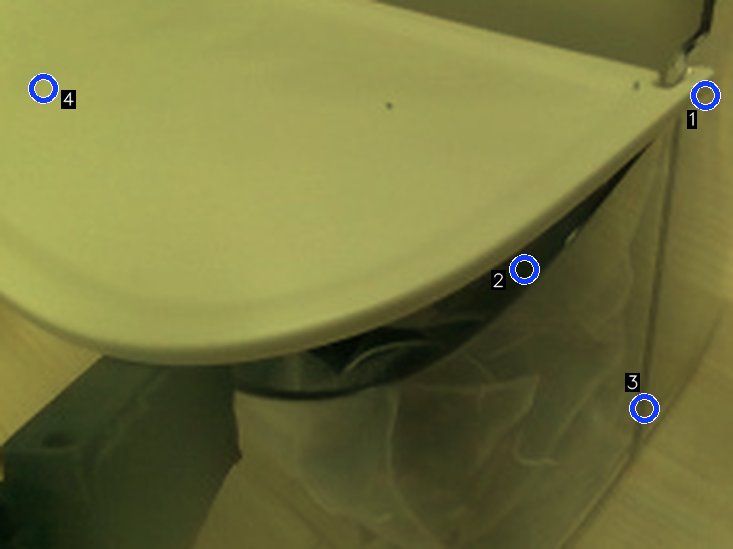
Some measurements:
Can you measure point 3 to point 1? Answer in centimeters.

9.0 centimetres

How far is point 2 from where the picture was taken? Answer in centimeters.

11.0 centimetres

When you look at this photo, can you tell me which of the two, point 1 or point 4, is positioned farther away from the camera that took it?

Point 4

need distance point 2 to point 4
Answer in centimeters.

10.0 centimetres

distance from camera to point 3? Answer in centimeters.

17.2 centimetres

